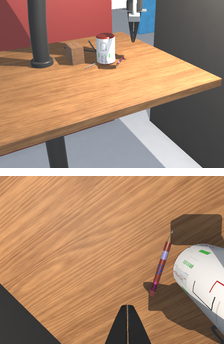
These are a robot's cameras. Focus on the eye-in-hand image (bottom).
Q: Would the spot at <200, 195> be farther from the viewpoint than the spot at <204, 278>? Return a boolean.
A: true
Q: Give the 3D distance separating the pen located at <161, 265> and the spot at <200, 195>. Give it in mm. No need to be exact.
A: 104 mm
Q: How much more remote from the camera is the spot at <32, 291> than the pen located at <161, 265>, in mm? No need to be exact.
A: 41 mm
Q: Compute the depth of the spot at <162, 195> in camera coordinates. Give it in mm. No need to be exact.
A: 156 mm
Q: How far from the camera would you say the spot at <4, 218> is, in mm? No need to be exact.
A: 185 mm
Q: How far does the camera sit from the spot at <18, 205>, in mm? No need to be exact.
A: 178 mm
